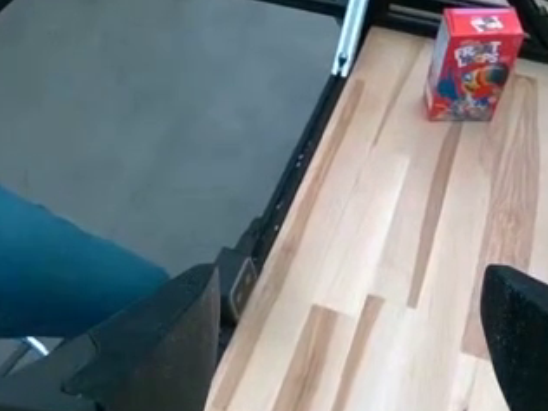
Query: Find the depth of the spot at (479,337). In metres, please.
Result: It's roughly 0.482 metres from the lens.
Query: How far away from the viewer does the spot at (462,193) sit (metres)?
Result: 0.576 metres from the camera.
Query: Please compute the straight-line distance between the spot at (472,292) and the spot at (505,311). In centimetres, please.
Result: Around 44.2 centimetres.
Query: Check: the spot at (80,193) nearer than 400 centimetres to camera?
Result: Yep.
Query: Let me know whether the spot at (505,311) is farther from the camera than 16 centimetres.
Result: Nope.
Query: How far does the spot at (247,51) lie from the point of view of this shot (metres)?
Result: 2.013 metres.
